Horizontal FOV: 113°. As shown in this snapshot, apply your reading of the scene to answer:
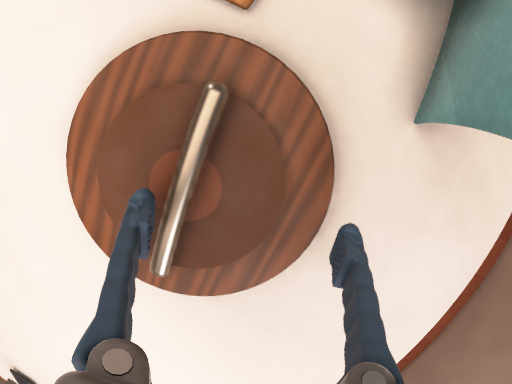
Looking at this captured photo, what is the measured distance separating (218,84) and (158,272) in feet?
0.49

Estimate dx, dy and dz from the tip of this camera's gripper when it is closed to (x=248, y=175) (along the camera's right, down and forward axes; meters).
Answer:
(0.001, -0.036, 0.011)

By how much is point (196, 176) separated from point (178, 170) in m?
0.01

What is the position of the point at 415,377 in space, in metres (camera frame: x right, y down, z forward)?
(1.302, 1.514, 1.463)

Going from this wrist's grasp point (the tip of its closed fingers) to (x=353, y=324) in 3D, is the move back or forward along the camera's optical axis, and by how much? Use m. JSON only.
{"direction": "back", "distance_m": 0.073}

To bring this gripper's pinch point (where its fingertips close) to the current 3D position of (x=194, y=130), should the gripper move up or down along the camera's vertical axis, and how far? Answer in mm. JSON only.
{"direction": "up", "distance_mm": 62}

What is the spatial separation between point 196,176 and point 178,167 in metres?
0.01

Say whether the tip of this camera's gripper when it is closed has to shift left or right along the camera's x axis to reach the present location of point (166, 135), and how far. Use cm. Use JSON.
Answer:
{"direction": "left", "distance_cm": 5.7}

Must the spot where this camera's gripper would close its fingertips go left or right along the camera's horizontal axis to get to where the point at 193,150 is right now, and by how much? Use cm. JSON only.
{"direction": "left", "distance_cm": 3.3}

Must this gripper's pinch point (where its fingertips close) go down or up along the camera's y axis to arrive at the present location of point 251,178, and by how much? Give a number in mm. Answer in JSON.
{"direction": "up", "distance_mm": 33}

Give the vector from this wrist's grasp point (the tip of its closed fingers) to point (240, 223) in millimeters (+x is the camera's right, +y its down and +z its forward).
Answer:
(-6, 0, 24)

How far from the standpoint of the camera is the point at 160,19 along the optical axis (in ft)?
0.54

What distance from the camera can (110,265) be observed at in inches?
3.67

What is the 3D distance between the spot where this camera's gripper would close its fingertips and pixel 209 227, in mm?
39

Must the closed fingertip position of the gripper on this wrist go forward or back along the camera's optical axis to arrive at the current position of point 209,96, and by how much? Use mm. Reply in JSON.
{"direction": "back", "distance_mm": 26}

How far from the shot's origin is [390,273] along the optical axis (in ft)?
0.84

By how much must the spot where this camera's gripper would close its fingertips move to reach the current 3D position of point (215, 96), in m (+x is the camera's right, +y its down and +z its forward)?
(-0.018, -0.082, -0.026)

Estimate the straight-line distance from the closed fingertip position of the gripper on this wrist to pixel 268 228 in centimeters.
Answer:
3.2

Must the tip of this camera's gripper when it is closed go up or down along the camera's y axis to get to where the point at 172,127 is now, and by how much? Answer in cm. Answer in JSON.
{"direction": "up", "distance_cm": 6.9}

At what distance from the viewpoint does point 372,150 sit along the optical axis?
0.677ft
